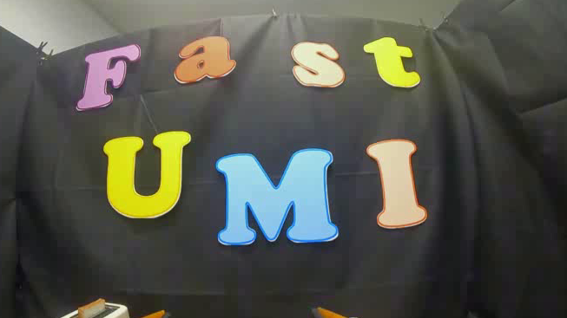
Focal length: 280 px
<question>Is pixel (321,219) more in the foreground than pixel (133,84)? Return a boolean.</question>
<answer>true</answer>
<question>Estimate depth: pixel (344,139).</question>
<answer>~35.2 inches</answer>
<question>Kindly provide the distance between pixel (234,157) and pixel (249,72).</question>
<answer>~14.4 inches</answer>
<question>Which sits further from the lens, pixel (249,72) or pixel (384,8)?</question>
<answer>pixel (384,8)</answer>
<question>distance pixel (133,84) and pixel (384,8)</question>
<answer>~70.4 inches</answer>
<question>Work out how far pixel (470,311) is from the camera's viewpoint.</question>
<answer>~26.6 inches</answer>
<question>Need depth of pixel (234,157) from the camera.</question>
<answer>~33.4 inches</answer>
